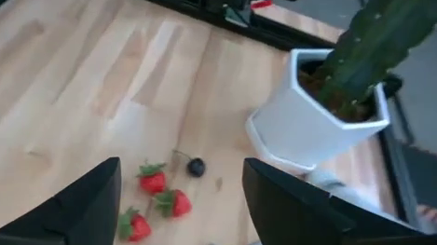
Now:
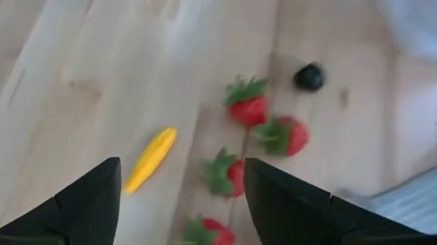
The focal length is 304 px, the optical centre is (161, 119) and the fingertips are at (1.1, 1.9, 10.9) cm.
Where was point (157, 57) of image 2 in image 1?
[96, 142]
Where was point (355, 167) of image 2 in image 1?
[221, 231]
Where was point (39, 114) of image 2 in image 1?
[1, 171]
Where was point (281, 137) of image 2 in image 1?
[171, 202]
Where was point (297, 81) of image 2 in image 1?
[189, 169]
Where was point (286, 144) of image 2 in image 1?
[172, 207]
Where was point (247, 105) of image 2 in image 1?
[150, 179]
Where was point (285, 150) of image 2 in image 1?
[172, 211]
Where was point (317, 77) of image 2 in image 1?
[200, 167]
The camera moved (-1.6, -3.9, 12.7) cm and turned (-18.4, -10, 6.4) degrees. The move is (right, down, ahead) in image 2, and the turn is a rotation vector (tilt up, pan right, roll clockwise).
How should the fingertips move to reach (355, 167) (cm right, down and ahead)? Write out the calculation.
In image 1: (221, 231)
Lens distortion: small
With the camera's turn undone = (221, 231) rotated by (18.4, 10, -6.4) degrees = (280, 122)
Parallax in x = 280 - 355 = -75 px
Pixels from centre = 280 - 161 = 119 px
Depth = (focal length * move right - pixels from centre * move ahead) / parallax = (304 * (-1.6) - 119 * 12.7) / (-75) = (-486.4 - 1511.3) / (-75) = -1997.7 / (-75) = 26.6 cm
Right of the camera: about 17.1 cm
Down from the camera: about 4.2 cm
From the fingertips = (right, down, depth) - fingertips = (17.1, 4.2, 26.6) - (1.1, 1.9, 10.9) = (16.0, 2.3, 15.7) cm
Is that point where the fingertips would close? no
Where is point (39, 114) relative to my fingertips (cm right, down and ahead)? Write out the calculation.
In image 1: (1, 171)
Lens distortion: small
With the camera's turn undone = (1, 171) rotated by (18.4, 10, -6.4) degrees = (66, 86)
Parallax in y = 86 - 114 = -28 px
Pixels from centre = 86 - 119 = -33 px
Depth = (focal length * move down - pixels from centre * move ahead) / parallax = (304 * (-3.9) - (-33) * 12.7) / (-28) = (-1185.6 - (-419.1)) / (-28) = -766.5 / (-28) = 27.4 cm
Right of the camera = (x - centre x) * depth / focal length = (39 - 161) * 27.4 / 304 = -11.0 cm
Down from the camera = (y - centre y) * depth / focal length = (114 - 119) * 27.4 / 304 = -0.5 cm
From the fingertips = (right, down, depth) - fingertips = (-11.0, -0.5, 27.4) - (1.1, 1.9, 10.9) = (-12.1, -2.4, 16.5) cm
Is that point where the fingertips would close? no
